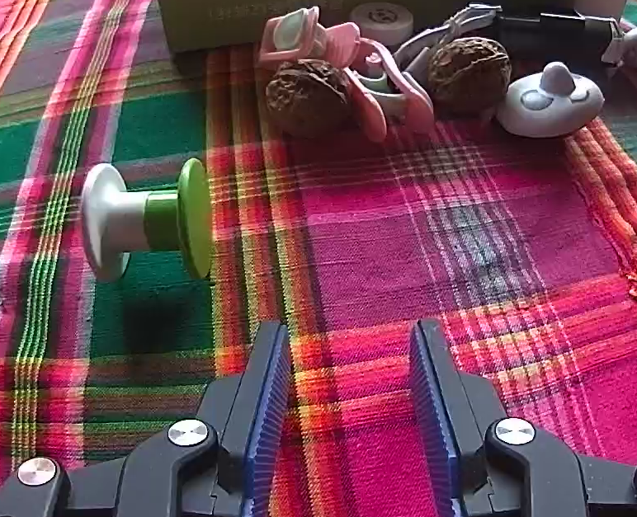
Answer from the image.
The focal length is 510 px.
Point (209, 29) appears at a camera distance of 20.2 centimeters.
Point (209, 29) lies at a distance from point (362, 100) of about 8.6 centimeters.
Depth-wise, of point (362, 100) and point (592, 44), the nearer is point (362, 100).
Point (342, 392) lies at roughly 12.5 centimeters from the camera.
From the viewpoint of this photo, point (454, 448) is 7.6 centimeters away.
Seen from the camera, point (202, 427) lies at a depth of 8.0 centimeters.
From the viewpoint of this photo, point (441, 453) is 8.0 centimeters away.
